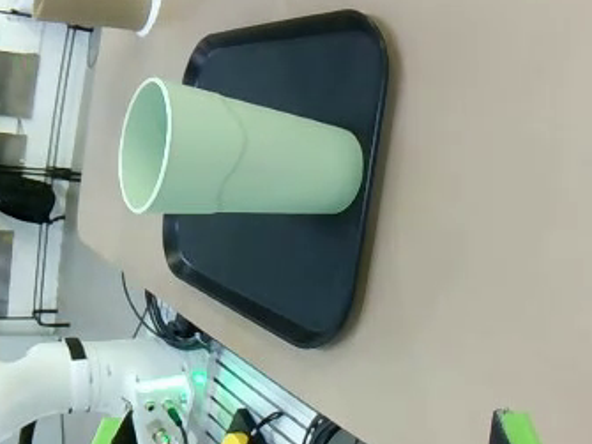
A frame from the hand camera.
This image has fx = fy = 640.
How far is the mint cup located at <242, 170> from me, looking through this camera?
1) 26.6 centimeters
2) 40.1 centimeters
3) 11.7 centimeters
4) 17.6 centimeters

2

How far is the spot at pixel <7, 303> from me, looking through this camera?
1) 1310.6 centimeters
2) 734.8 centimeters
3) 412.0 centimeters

3

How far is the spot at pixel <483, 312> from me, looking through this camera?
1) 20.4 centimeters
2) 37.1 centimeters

2

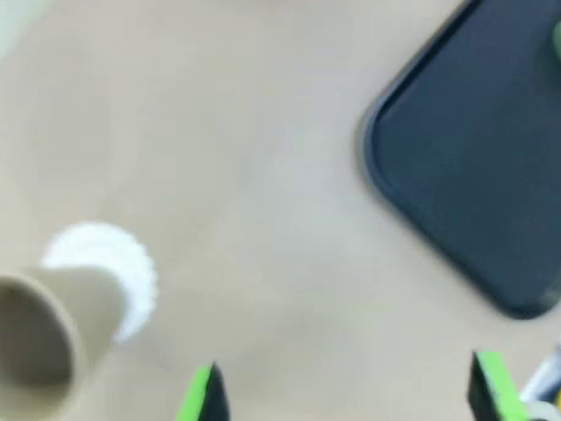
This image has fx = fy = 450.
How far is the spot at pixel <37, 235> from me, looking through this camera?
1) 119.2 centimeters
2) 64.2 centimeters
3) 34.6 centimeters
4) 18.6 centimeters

3

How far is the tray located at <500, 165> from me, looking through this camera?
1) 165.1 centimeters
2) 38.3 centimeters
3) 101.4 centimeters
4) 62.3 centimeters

2

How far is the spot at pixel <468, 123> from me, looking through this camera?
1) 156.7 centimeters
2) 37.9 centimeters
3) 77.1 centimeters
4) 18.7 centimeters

2

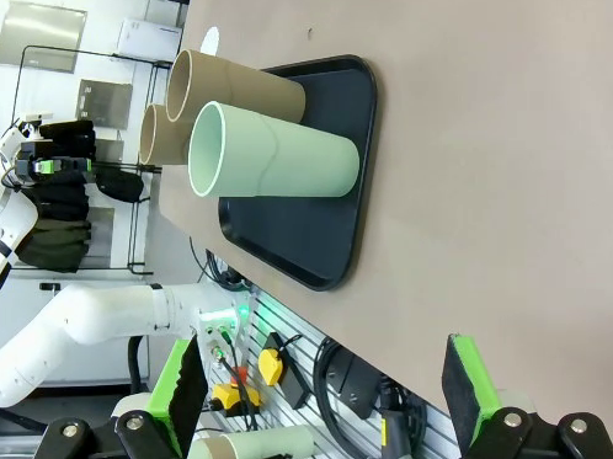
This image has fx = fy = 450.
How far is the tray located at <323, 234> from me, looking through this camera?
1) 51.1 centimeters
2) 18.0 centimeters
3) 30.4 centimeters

1

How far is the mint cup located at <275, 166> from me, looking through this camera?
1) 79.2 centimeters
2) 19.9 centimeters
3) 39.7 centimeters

3

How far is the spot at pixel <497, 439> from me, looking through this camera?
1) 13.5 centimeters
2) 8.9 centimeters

2

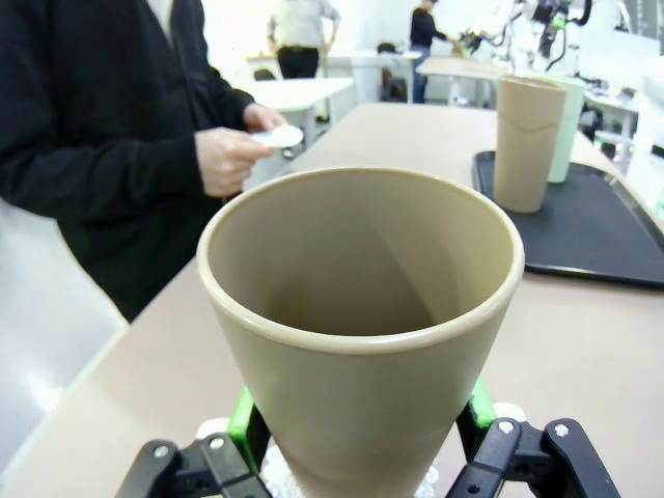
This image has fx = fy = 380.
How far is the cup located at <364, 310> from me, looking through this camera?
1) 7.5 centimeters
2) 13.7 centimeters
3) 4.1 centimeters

2

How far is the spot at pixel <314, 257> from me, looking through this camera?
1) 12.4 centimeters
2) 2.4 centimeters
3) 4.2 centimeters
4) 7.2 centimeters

1

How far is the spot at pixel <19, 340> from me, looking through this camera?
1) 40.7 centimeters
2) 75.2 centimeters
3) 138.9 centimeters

3

